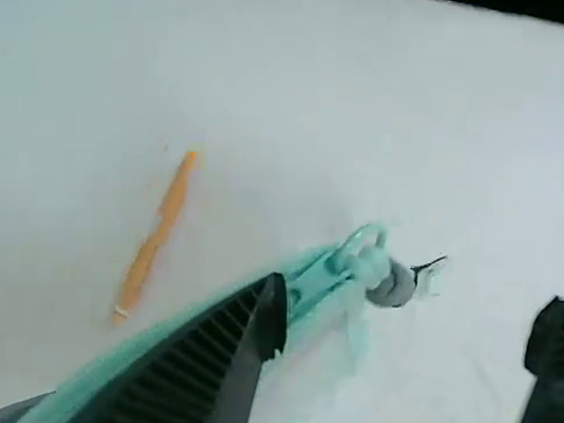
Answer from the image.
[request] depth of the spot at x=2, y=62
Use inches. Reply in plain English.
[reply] The spot at x=2, y=62 sits 16.3 in from the camera.
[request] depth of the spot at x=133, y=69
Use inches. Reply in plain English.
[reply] The spot at x=133, y=69 sits 15.7 in from the camera.
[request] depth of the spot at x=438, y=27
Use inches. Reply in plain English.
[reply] The spot at x=438, y=27 sits 14.9 in from the camera.
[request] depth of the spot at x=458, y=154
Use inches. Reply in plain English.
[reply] The spot at x=458, y=154 sits 13.9 in from the camera.
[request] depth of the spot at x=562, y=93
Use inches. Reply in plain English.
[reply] The spot at x=562, y=93 sits 14.0 in from the camera.
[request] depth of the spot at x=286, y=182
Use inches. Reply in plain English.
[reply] The spot at x=286, y=182 sits 14.2 in from the camera.
